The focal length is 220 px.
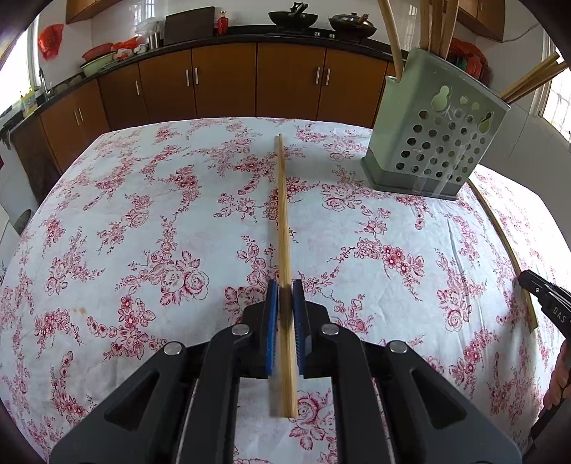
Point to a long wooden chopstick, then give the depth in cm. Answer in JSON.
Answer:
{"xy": [282, 215], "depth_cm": 16.0}

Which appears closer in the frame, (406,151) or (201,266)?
(201,266)

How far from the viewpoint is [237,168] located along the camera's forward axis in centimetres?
19.9

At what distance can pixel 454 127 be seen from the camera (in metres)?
0.13

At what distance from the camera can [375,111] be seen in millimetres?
1133

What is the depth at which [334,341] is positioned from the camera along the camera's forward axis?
2.70 inches

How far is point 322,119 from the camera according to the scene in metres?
1.21

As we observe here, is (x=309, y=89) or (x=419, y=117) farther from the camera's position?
(x=309, y=89)

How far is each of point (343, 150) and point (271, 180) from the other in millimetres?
103

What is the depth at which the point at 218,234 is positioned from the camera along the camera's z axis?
150mm

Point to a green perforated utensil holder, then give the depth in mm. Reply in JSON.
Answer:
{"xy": [434, 132], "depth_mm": 143}

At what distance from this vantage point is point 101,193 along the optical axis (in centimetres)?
16.8

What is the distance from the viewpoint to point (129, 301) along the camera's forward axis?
11.0 centimetres

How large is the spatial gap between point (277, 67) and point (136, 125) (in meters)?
1.01

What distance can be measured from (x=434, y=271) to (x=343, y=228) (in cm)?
8.2

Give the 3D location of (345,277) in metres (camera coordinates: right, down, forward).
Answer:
(0.039, 0.029, 0.136)

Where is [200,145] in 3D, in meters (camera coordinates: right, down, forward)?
(-0.096, -0.097, 0.222)

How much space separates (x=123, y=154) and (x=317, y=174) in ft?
0.80

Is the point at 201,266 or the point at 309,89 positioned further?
the point at 309,89
